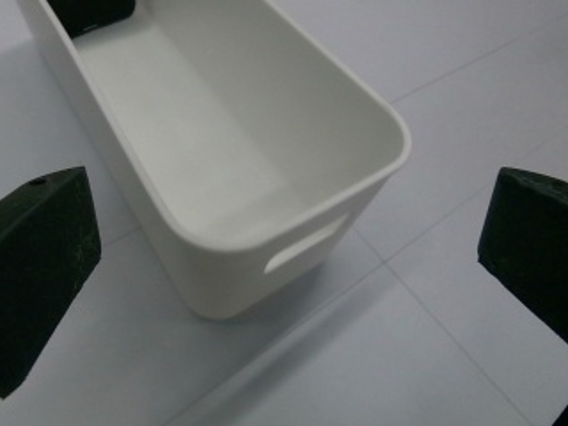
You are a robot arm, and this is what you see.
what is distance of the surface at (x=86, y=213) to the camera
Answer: Approx. 8.3 centimetres.
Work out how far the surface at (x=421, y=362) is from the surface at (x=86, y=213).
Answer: Approx. 17.6 centimetres.
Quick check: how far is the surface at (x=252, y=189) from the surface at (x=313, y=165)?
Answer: Approx. 4.4 centimetres.
